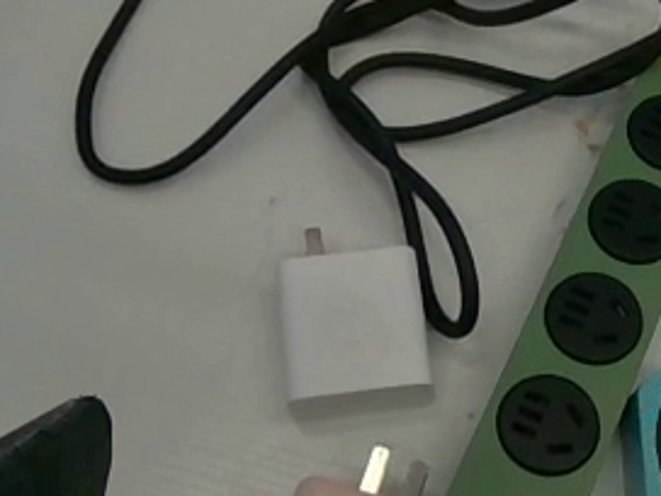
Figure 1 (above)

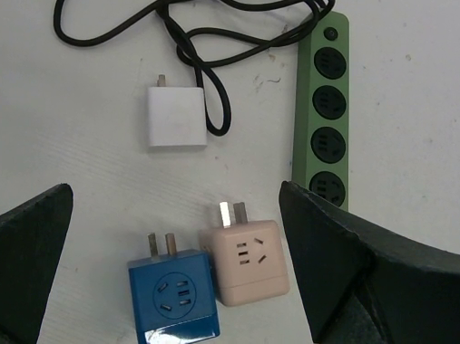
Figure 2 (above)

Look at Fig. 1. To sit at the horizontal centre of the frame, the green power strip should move left.
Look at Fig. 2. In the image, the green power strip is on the right.
